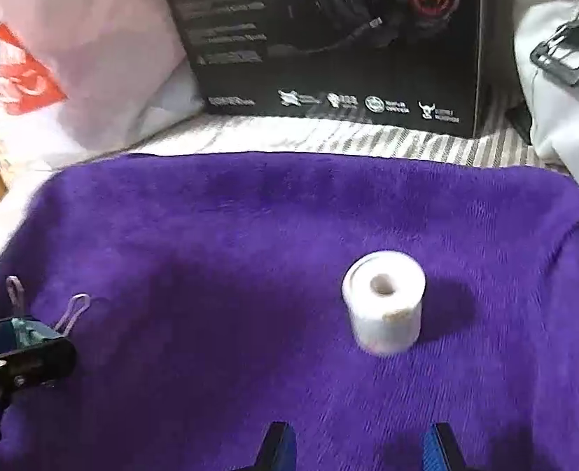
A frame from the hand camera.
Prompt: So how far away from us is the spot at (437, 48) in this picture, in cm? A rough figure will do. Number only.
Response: 22

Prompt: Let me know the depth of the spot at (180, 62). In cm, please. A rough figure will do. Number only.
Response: 32

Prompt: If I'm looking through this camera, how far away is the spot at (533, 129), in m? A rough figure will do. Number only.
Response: 0.22

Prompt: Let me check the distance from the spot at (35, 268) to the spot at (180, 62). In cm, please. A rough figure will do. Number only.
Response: 19

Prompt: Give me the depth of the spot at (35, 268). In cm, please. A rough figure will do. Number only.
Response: 26

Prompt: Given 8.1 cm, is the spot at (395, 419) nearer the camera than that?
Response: Nope.

